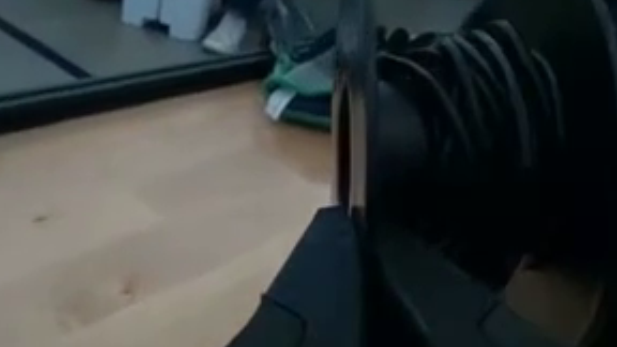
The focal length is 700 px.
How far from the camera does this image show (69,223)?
368 mm

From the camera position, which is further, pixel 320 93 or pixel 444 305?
pixel 320 93

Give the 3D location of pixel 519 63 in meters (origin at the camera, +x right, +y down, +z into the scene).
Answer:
(0.039, -0.021, 0.129)

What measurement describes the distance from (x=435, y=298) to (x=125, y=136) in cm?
41.1

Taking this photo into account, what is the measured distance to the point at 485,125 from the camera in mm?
122

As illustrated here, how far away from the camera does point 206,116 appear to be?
51.7 cm

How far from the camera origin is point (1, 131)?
0.427 metres

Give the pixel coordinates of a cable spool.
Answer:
(515, 123)

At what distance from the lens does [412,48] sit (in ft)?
0.440

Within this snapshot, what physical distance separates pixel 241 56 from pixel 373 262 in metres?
0.536

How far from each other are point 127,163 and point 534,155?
0.347 metres

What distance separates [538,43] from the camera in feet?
0.439

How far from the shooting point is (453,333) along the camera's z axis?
7.0 centimetres

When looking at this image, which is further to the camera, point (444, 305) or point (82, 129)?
point (82, 129)

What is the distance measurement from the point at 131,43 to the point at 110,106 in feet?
7.962

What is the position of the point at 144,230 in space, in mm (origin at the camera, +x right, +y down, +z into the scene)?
(-88, 30, 377)

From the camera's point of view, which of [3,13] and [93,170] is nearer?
[93,170]

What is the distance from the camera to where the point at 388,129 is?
121mm
